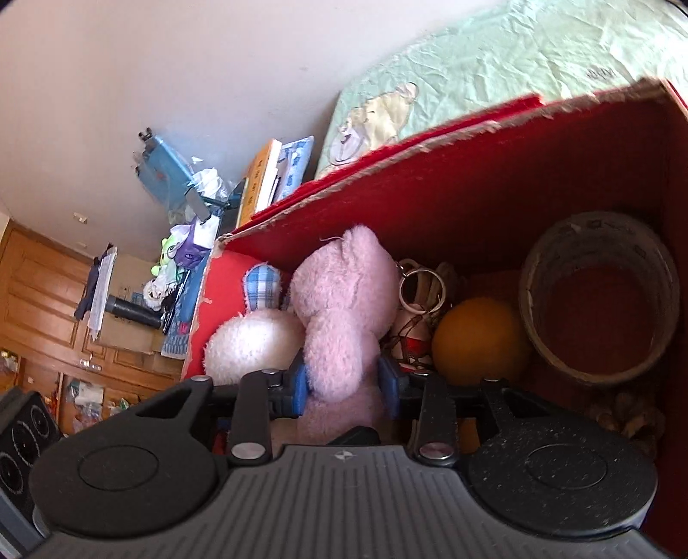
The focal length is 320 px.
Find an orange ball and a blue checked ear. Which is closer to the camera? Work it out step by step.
Orange ball: at (481, 338), depth ≈ 15.1 cm
Blue checked ear: at (261, 290), depth ≈ 24.7 cm
Depths: 15.1 < 24.7
Closer: orange ball
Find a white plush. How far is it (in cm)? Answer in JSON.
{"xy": [266, 338], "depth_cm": 19.5}
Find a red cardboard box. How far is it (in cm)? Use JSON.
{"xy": [471, 191], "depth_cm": 13.5}
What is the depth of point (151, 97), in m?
0.56
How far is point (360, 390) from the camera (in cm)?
12.8
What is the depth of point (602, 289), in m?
0.15
